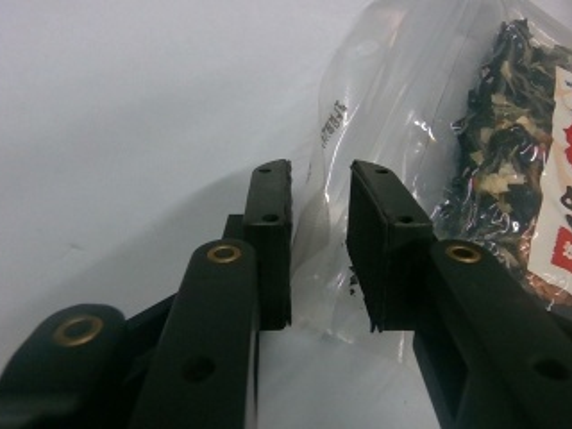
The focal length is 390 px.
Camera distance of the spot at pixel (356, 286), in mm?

100 millimeters

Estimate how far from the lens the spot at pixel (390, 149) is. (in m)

0.11 meters

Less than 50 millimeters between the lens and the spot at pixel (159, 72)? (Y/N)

N

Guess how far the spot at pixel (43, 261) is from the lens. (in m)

0.09 meters

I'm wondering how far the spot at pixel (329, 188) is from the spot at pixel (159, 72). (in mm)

62 millimeters

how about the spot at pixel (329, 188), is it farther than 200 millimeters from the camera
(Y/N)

N

